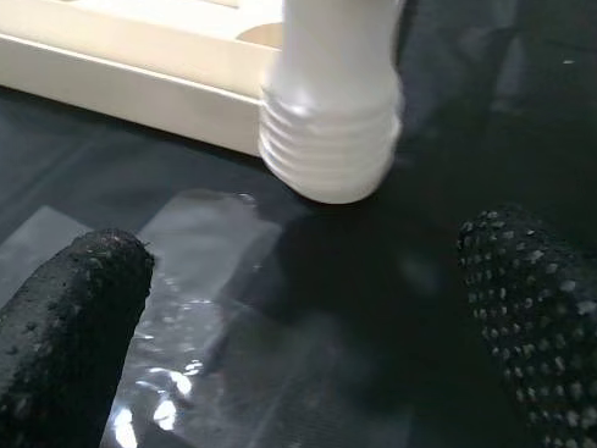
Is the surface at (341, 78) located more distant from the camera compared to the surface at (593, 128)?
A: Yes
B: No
B
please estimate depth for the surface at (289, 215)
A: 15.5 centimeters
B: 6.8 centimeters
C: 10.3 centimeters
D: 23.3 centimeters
D
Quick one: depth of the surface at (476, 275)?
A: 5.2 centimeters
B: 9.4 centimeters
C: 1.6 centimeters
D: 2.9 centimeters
B
